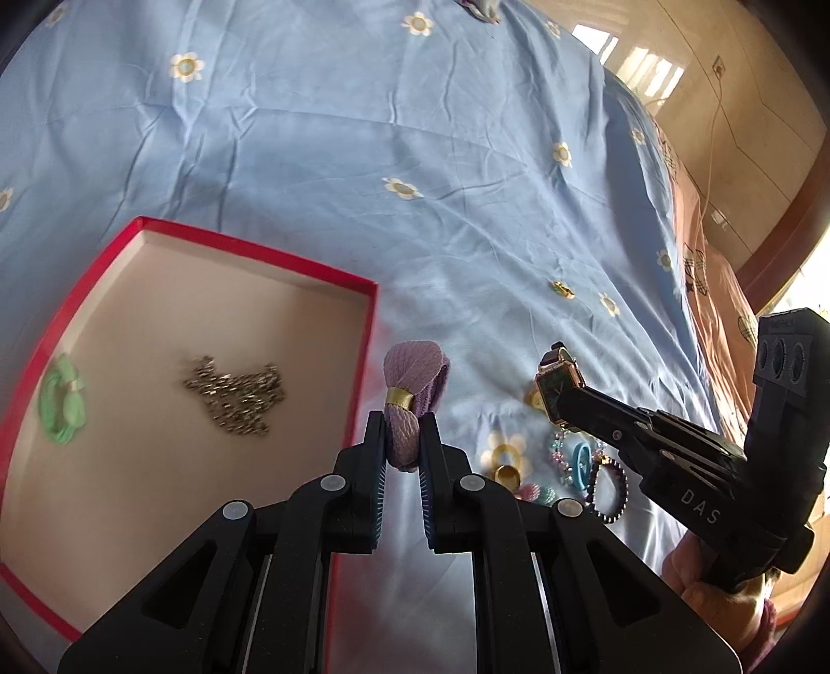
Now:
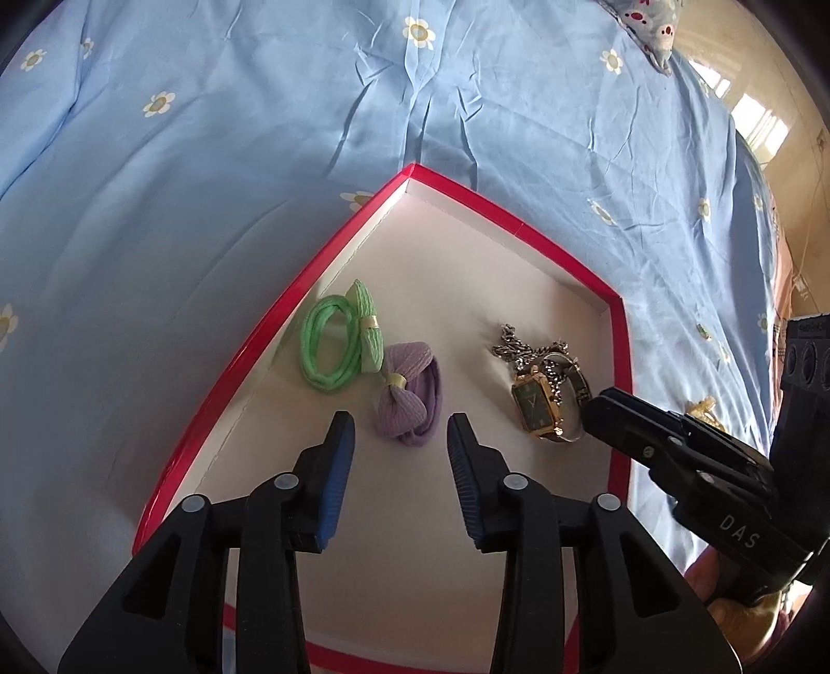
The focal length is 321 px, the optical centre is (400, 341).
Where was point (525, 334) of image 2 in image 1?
[227, 362]
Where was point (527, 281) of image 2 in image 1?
[248, 299]
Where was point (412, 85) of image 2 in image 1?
[184, 121]
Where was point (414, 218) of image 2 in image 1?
[146, 266]
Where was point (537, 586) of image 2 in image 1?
on the gripper
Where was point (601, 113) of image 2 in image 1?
[405, 82]
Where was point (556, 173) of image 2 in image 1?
[342, 161]
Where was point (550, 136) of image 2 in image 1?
[338, 124]
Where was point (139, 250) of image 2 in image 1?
out of view
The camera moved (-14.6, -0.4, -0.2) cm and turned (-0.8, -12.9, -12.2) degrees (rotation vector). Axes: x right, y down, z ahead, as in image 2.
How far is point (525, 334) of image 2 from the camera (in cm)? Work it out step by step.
In image 1: (227, 362)
Lens distortion: too large to triangulate
Depth by eye ≈ 20.1 cm
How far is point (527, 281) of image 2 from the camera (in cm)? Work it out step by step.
In image 1: (248, 299)
Lens distortion: too large to triangulate
Depth by eye ≈ 22.7 cm
